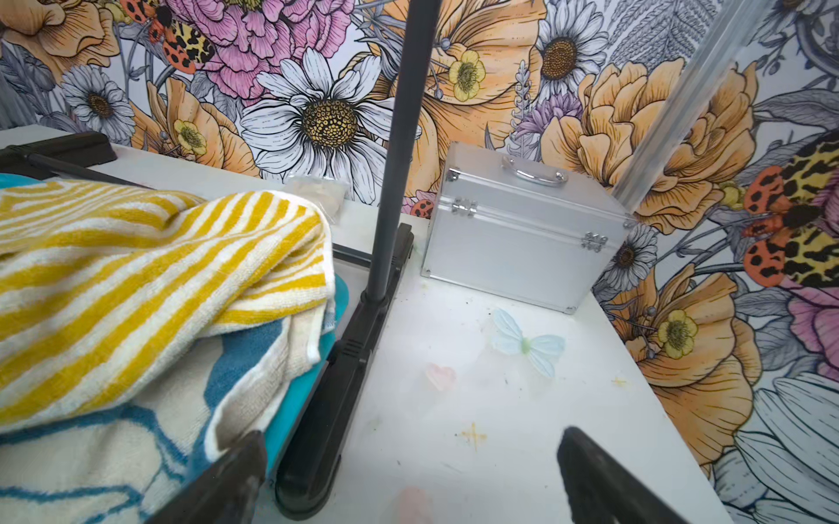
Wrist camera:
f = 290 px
Please estimate the fingertips' distance from the yellow-striped towel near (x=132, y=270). Tell me briefly. Answer: Approximately 17.6 cm.
